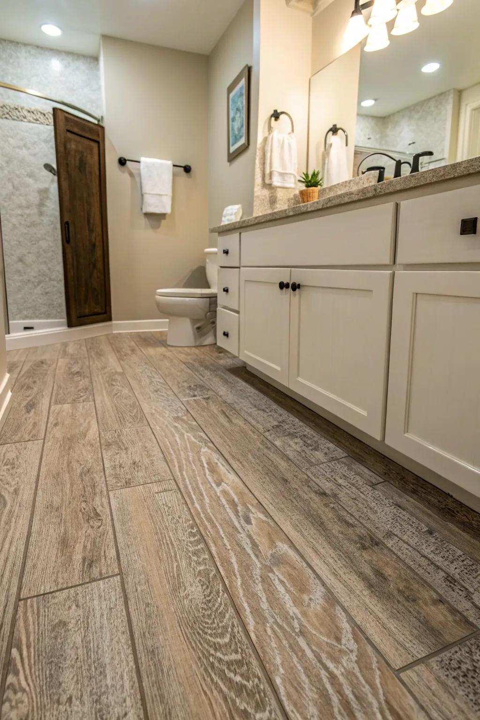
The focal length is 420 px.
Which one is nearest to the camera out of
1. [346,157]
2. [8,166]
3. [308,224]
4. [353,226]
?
[353,226]

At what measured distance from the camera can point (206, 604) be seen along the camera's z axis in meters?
0.74

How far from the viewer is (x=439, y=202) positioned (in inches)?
36.0

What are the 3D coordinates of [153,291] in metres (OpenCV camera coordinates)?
(-0.77, -0.61, 3.71)

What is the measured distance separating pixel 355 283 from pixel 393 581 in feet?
2.50

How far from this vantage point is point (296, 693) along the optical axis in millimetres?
589

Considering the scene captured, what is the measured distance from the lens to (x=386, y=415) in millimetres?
1128

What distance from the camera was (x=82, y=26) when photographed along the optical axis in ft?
10.1

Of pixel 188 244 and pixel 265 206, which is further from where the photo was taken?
pixel 188 244

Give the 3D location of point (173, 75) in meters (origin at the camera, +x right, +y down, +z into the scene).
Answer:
(-0.55, -2.35, 3.45)

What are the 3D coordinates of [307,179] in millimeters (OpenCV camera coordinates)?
(363, -972, 2256)

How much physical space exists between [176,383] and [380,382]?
1.21 meters

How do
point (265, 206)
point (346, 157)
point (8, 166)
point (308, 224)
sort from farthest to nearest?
point (8, 166), point (265, 206), point (346, 157), point (308, 224)

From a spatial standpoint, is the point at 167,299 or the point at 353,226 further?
the point at 167,299

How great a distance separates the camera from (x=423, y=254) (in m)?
0.96

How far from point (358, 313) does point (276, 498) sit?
0.56m

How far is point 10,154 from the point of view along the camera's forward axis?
11.0 feet

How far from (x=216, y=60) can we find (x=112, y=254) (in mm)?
1755

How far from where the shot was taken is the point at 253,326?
1.95 metres

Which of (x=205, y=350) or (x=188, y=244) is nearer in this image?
(x=205, y=350)

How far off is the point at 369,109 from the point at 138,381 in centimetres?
167

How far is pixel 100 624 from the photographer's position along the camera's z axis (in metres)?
0.70

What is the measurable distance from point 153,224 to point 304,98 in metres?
1.65
